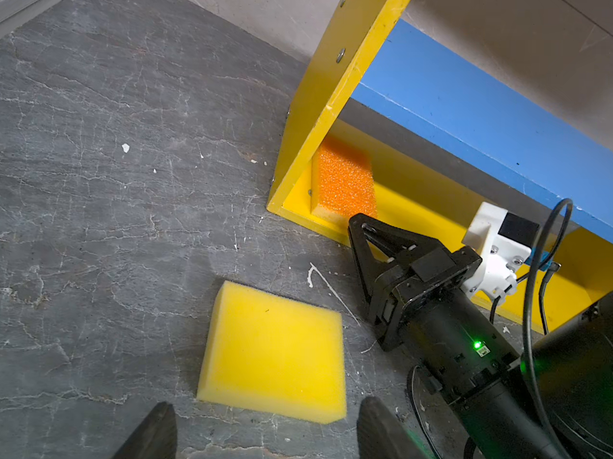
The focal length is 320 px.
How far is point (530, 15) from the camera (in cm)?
48.0
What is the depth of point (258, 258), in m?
0.293
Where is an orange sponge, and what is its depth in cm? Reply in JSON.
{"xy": [342, 169], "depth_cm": 36.0}
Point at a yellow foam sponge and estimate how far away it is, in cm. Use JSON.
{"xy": [274, 352], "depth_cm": 22.1}
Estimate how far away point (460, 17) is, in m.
0.492
